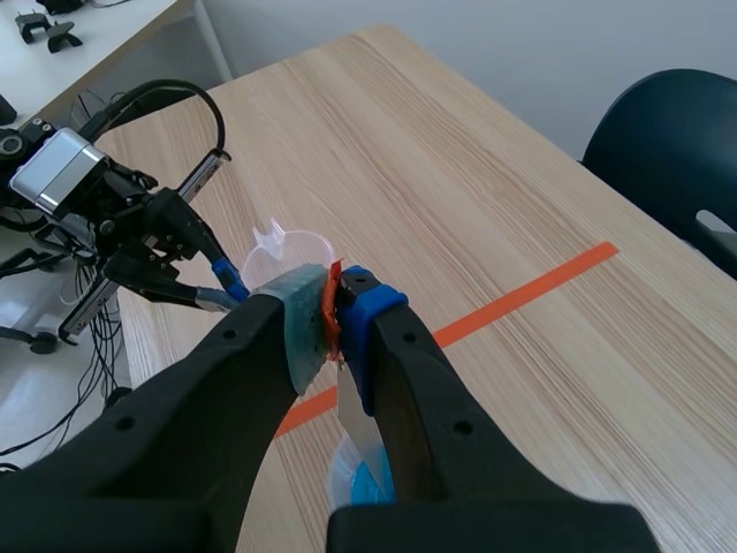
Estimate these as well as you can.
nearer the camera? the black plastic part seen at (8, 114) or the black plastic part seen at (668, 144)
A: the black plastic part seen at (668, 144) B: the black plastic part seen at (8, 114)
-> A
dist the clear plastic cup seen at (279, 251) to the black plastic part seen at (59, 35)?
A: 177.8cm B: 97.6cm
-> B
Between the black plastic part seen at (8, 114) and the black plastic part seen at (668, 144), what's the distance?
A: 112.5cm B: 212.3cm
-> A
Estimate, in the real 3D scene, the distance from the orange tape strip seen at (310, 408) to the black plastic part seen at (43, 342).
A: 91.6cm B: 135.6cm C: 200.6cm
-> B
